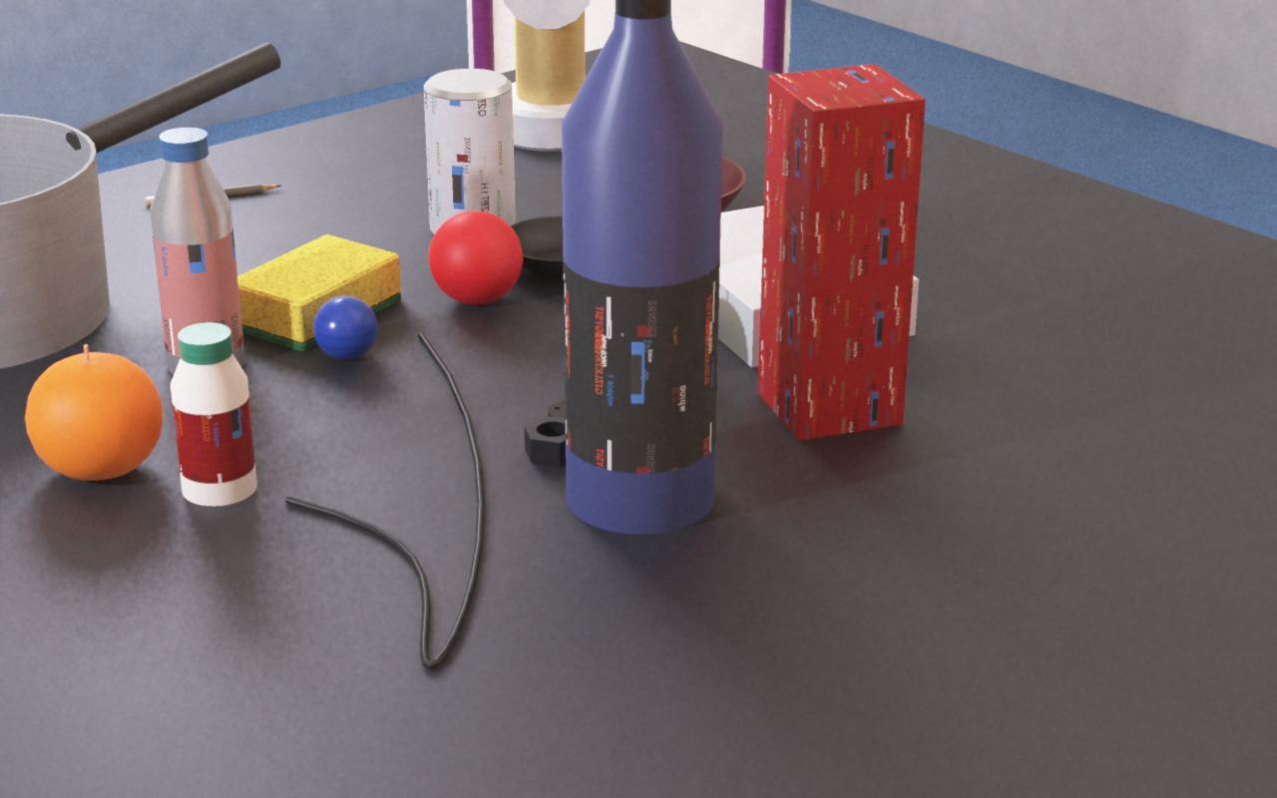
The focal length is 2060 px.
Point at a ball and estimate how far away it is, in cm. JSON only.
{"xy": [345, 327], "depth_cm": 136.7}
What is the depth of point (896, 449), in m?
1.282
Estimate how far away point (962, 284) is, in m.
1.511
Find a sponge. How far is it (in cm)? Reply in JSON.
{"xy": [312, 282], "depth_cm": 141.9}
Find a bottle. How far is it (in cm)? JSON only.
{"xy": [194, 243], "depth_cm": 132.2}
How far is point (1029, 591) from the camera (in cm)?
113.4
